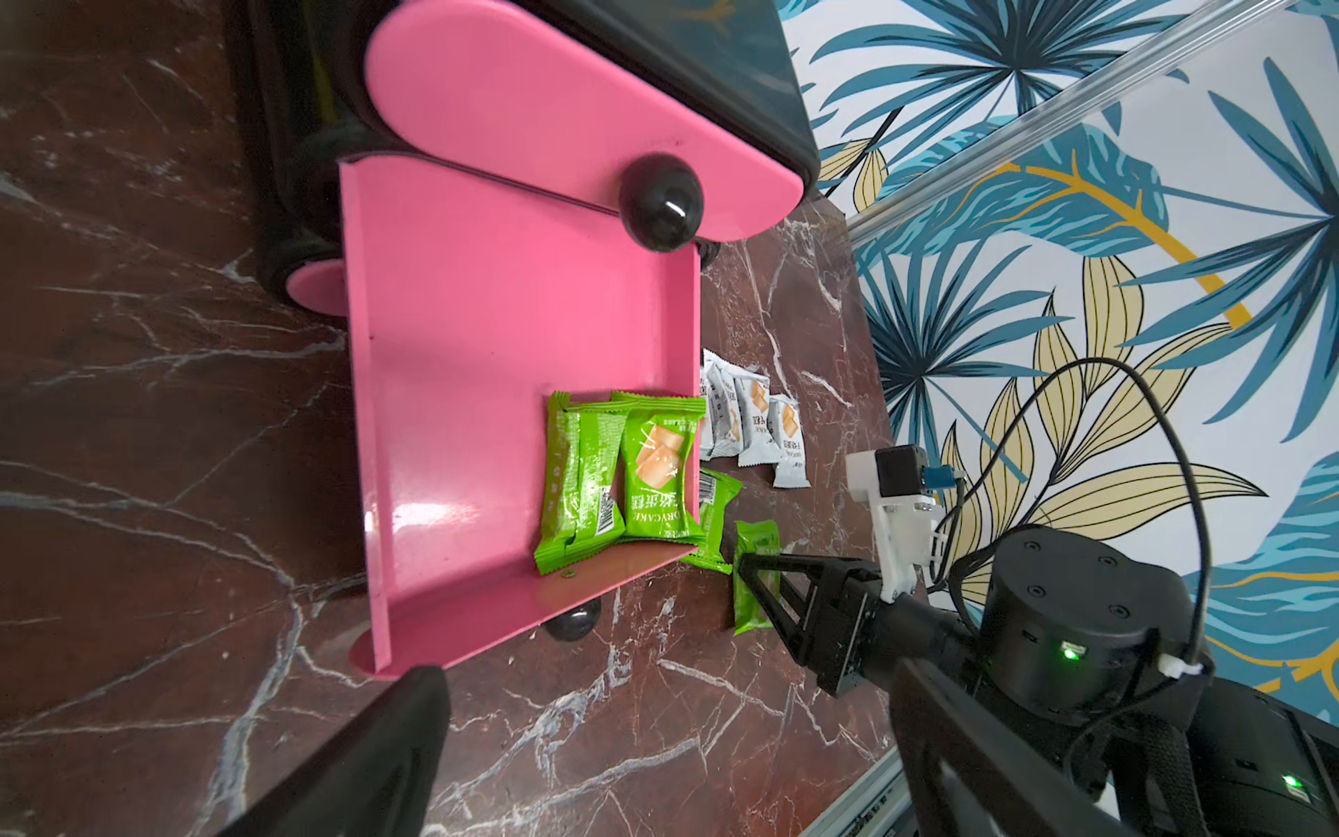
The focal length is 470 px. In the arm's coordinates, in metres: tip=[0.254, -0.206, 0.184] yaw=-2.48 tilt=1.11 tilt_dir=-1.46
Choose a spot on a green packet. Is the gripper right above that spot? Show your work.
Green packet: pixel (657, 434)
Going straight down, the gripper lands at: (383, 653)
Offset right in the picture ≈ 0.095 m
Offset up in the picture ≈ 0.103 m
Picture right, in the arm's axes = (cos(yaw), sin(yaw)) = (cos(-2.48), sin(-2.48)) = (-0.789, -0.614)
Picture up, in the arm's axes = (-sin(yaw), cos(yaw)) = (0.614, -0.789)
Move = offset right × picture right + offset up × picture up = 0.095 × (-0.789, -0.614) + 0.103 × (0.614, -0.789) = (-0.012, -0.140) m
Goal = tip + move = (0.254, -0.206) + (-0.012, -0.140) = (0.242, -0.346) m
Length of the move = √((-0.012)² + (-0.140)²) = 0.141 m
Lined up (within 0.02 m)? 0.141 ≥ 0.02, so no
